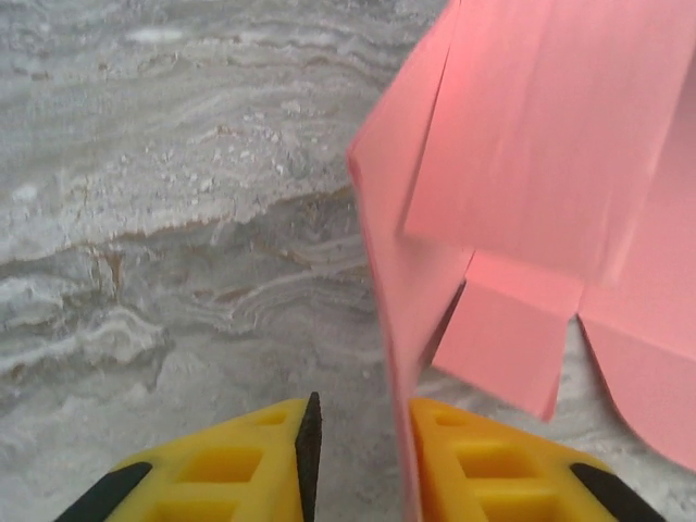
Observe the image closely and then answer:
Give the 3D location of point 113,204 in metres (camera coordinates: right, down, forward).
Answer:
(-0.104, -0.024, 0.183)

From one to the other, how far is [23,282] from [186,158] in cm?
8.2

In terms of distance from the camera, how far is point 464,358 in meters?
0.132

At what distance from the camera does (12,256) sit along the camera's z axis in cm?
17.4

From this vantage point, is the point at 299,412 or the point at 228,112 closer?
the point at 299,412

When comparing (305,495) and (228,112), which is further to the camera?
(228,112)

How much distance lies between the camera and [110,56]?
0.765 ft

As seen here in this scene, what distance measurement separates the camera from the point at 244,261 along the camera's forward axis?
16.6 cm

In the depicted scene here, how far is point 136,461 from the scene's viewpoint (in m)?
0.064

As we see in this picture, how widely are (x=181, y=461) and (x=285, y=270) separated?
0.337 ft

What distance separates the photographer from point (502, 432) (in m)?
0.072

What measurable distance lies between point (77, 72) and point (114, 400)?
18.5 centimetres

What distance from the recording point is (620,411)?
0.427 feet

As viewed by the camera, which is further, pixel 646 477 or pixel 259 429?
pixel 646 477

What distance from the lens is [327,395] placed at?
14.0 centimetres

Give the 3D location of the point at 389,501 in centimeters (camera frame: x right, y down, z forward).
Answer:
(1.1, 7.0, 12.4)

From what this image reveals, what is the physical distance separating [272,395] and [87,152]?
0.149 meters

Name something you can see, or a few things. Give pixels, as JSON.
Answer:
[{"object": "box", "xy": [544, 163]}]
